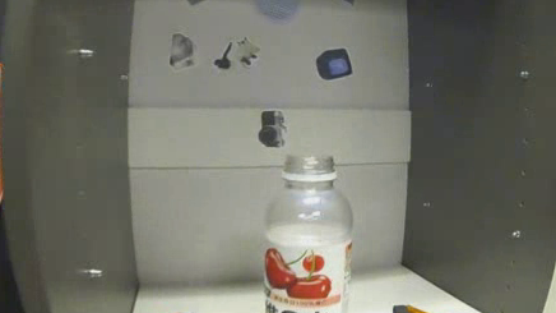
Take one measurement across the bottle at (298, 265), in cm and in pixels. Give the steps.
True span ≈ 5.9 cm
Edges: (264, 264), (349, 268)
Apparent span = sqrt((349 - 264)^2 + (268 - 264)^2) = 85 px
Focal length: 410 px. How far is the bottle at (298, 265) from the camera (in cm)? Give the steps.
Distance from the camera = focal length * true span / apparent span = 410 * 5.9 / 85 = 28.5 cm
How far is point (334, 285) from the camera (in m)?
0.269
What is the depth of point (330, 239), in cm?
26.6
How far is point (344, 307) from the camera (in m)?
0.284
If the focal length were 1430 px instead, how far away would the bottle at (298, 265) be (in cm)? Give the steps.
Distance from the camera = focal length * true span / apparent span = 1430 * 5.9 / 85 = 99.3 cm
